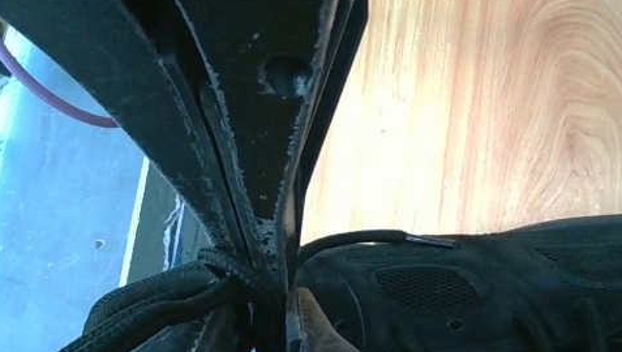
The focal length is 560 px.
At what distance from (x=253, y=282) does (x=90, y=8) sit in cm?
7.3

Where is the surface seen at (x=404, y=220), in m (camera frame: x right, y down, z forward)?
(0.044, 0.022, 0.265)

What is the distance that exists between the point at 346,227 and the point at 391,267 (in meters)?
0.12

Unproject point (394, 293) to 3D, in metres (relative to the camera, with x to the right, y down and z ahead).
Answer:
(0.024, 0.034, 0.159)

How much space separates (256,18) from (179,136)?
3.1 cm

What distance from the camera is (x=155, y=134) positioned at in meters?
0.09

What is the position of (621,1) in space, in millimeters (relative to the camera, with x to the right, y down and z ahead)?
(122, -68, 232)

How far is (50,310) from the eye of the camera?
467mm

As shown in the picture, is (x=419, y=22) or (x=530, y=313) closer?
(x=530, y=313)

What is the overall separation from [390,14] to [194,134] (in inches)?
9.65

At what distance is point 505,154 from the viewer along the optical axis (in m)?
0.24

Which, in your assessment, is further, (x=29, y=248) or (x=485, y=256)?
(x=29, y=248)

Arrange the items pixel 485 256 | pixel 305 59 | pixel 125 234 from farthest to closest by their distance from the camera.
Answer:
pixel 125 234, pixel 485 256, pixel 305 59

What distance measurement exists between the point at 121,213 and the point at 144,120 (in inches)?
14.49

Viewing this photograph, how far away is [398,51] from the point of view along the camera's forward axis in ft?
0.99

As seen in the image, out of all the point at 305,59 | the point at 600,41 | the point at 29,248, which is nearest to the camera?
the point at 305,59

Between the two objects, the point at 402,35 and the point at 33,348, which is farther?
the point at 33,348

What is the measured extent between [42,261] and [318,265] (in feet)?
1.38

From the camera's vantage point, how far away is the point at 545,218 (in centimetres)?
22.3

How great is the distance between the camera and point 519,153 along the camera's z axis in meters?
0.24

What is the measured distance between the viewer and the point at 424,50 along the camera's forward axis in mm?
290

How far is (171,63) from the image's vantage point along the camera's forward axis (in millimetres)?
78

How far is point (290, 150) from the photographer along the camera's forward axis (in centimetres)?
8.9
